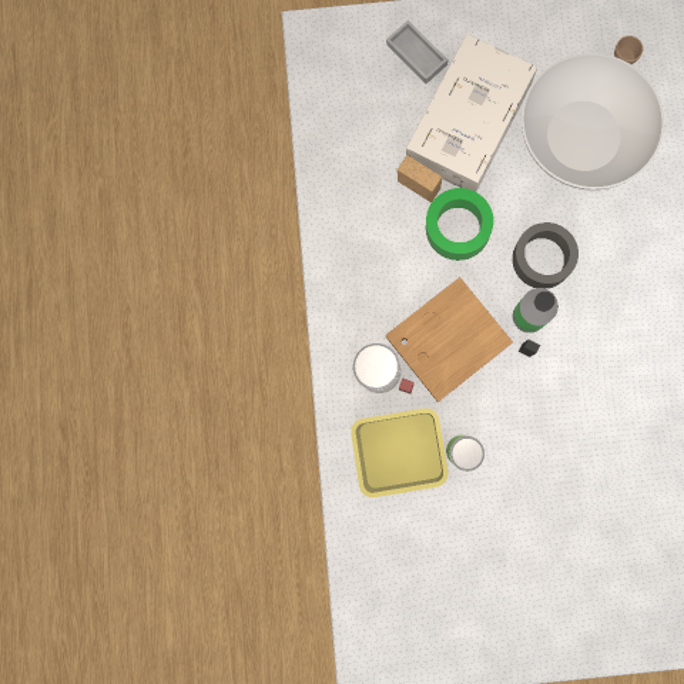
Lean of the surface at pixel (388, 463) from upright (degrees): 90°
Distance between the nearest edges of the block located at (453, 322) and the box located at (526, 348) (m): 0.016 m
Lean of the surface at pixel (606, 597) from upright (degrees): 90°
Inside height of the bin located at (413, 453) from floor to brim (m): 0.084 m
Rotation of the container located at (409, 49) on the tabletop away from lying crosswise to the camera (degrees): 47°
